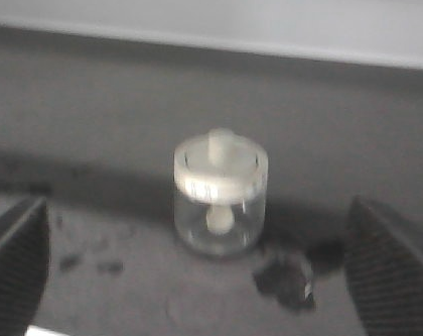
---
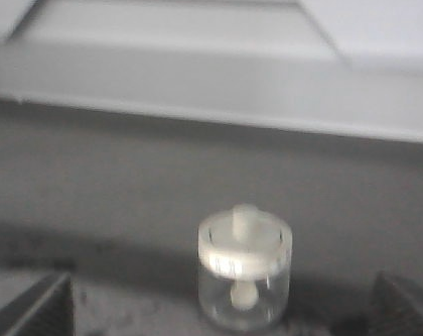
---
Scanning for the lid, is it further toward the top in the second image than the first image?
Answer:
no
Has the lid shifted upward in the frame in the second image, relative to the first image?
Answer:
no
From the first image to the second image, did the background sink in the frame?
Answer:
yes
